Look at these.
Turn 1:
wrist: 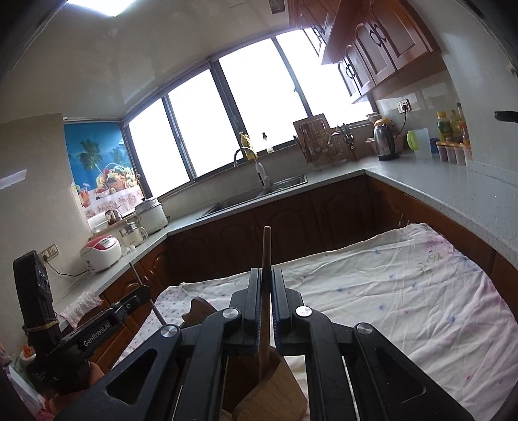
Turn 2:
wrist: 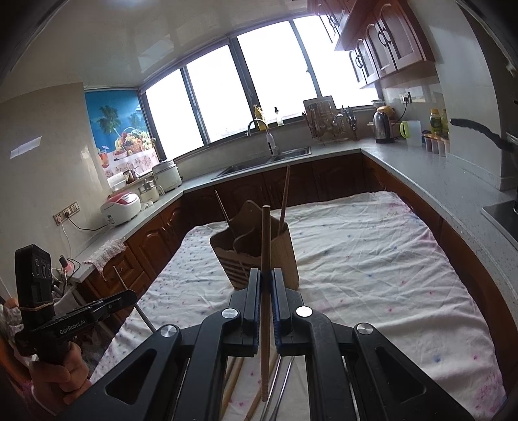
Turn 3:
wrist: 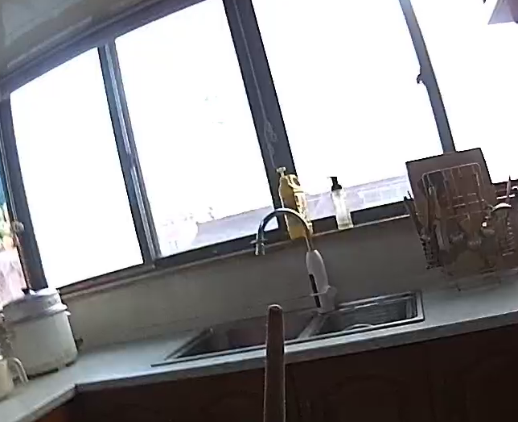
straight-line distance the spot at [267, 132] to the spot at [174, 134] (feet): 1.4
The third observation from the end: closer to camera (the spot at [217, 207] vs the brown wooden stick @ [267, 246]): brown wooden stick @ [267, 246]
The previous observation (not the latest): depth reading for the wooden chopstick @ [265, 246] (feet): 0.4
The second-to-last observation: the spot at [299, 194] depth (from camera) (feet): 4.7
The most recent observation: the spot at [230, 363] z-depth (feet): 4.2
